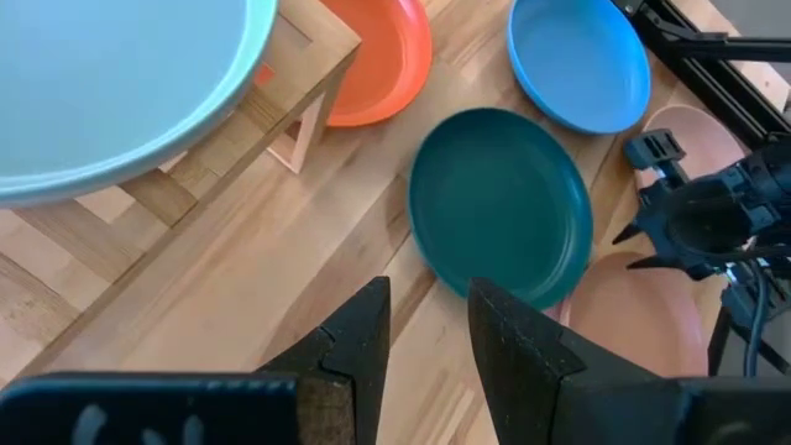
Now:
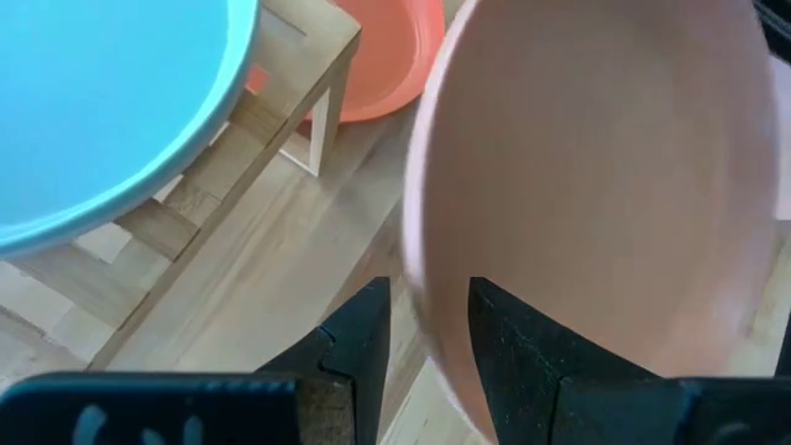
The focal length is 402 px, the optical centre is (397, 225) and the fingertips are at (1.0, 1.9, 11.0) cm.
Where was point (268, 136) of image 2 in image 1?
[269, 126]
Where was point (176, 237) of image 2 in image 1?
[175, 206]
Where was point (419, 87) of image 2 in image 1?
[402, 102]
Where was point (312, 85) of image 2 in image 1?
[311, 87]
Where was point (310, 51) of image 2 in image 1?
[314, 56]
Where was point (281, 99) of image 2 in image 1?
[282, 96]
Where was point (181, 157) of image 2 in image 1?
[194, 133]
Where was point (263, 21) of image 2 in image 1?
[277, 25]
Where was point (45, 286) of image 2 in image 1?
[46, 237]
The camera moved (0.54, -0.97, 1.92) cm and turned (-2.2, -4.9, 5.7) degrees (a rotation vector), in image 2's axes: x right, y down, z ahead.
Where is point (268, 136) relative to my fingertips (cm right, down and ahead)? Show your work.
Same point in image 1: (269, 126)
Lens distortion: small
Without the rotation = (269, 126) rotated by (2.2, 4.9, -5.7) degrees = (295, 123)
Parallax in x = 295 - 268 = 27 px
Pixels from centre = 295 - 397 = -102 px
Depth = (focal length × move right - pixels from centre × move ahead) / parallax = (402 × 0.54 - (-102) × 1.92) / 27 = (217.08 - (-195.84)) / 27 = 412.92 / 27 = 15.3 cm
Right of the camera = (x - centre x) × depth / focal length = (268 - 397) × 15.3 / 402 = -4.9 cm
Down from the camera = (y - centre y) × depth / focal length = (136 - 225) × 15.3 / 402 = -3.4 cm
From the fingertips = (right, down, depth) - fingertips = (-4.9, -3.4, 15.3) - (1.0, 1.9, 11.0) = (-5.9, -5.3, 4.3) cm
Between the fingers? no
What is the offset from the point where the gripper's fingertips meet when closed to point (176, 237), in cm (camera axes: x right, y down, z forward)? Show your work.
Same point in image 1: (175, 206)
Lens distortion: small
Without the rotation = (175, 206) rotated by (2.2, 4.9, -5.7) degrees = (216, 211)
Parallax in x = 216 - 176 = 40 px
Pixels from centre = 216 - 397 = -181 px
Depth = (focal length × move right - pixels from centre × move ahead) / parallax = (402 × 0.54 - (-181) × 1.92) / 40 = (217.08 - (-347.52)) / 40 = 564.6 / 40 = 14.1 cm
Right of the camera = (x - centre x) × depth / focal length = (176 - 397) × 14.1 / 402 = -7.8 cm
Down from the camera = (y - centre y) × depth / focal length = (237 - 225) × 14.1 / 402 = 0.4 cm
From the fingertips = (right, down, depth) - fingertips = (-7.8, 0.4, 14.1) - (1.0, 1.9, 11.0) = (-8.8, -1.5, 3.1) cm
Between the fingers? no
